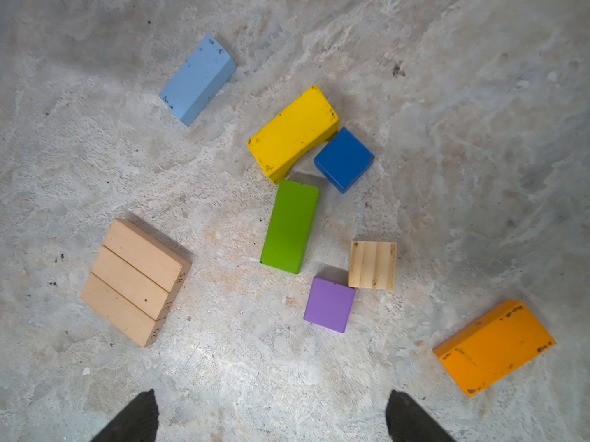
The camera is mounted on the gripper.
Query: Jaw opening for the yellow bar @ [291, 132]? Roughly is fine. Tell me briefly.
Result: About 3cm.
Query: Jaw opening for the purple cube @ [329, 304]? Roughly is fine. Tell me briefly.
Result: About 3cm.
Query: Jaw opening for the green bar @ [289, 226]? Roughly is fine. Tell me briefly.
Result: About 3cm.
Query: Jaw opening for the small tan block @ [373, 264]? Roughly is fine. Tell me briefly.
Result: About 3cm.
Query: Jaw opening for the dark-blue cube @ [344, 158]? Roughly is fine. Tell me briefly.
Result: About 3cm.
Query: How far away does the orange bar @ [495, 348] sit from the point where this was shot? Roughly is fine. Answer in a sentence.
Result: Its depth is about 17cm.
